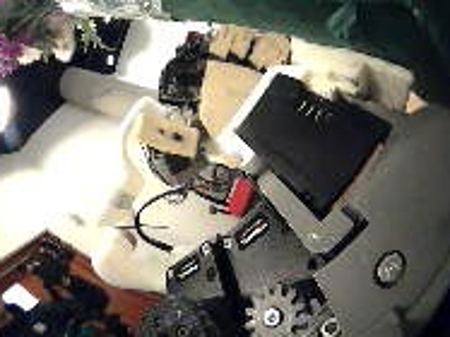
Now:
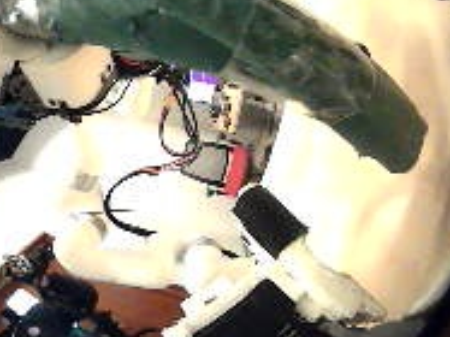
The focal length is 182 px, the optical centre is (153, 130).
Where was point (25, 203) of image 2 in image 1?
[30, 200]
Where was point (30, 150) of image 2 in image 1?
[39, 148]
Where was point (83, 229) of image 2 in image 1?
[118, 242]
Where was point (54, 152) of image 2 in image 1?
[63, 153]
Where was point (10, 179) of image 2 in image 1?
[16, 174]
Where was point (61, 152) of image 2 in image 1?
[71, 154]
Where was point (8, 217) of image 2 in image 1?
[12, 212]
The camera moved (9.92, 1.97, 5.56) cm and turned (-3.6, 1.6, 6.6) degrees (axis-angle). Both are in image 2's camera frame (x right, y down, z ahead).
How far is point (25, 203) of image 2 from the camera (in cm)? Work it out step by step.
In image 1: (30, 200)
Lens distortion: too large to triangulate
Depth ≈ 183.4 cm
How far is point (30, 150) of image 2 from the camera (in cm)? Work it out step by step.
In image 1: (39, 148)
Lens distortion: too large to triangulate
Depth ≈ 269.1 cm
